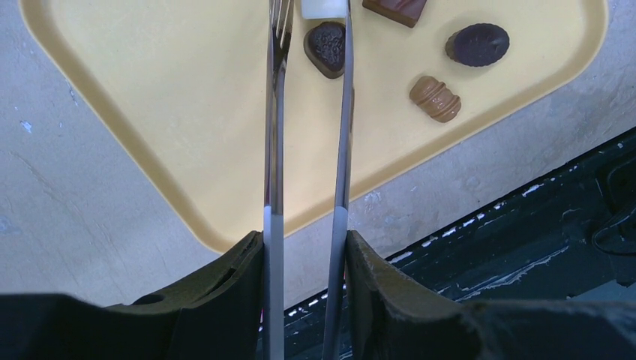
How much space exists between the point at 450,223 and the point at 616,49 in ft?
0.524

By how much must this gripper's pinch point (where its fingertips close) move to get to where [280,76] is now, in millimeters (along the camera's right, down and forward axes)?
(-13, -76, 6)

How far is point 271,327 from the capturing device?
117 millimetres

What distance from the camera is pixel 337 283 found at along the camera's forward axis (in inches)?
4.84

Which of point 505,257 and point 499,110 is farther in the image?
point 505,257

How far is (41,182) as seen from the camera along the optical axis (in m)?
0.233

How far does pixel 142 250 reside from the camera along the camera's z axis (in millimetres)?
254

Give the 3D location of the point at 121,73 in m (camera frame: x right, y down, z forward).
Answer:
(-0.132, -0.072, 0.208)

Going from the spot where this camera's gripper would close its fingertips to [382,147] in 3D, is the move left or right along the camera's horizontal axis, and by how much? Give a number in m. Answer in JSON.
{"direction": "right", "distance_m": 0.050}

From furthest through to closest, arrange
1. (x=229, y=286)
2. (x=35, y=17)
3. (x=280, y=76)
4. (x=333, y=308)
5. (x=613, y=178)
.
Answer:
(x=613, y=178), (x=35, y=17), (x=280, y=76), (x=333, y=308), (x=229, y=286)

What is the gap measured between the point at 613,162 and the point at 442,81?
0.494ft

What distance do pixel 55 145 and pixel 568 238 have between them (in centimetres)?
39.2

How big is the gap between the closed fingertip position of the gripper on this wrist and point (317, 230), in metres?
0.105

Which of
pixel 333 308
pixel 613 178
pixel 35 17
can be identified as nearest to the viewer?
pixel 333 308

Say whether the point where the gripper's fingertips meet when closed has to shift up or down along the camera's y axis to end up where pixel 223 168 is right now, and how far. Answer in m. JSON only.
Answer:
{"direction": "up", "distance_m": 0.036}

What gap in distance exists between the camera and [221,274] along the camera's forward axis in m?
0.089

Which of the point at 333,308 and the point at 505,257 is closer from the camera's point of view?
the point at 333,308

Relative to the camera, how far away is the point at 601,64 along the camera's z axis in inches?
8.52

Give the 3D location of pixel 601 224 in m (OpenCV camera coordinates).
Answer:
(0.217, 0.032, 0.248)

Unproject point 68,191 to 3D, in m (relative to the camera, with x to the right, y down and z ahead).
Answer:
(-0.189, 0.006, 0.236)

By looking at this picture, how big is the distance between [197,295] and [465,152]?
0.214 metres

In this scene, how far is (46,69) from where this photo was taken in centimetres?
20.8

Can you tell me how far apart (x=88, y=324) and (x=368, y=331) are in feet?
0.177

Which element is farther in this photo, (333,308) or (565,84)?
(565,84)

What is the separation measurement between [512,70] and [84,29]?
27.8 centimetres

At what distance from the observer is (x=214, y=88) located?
0.213m

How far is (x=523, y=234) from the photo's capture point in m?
0.254
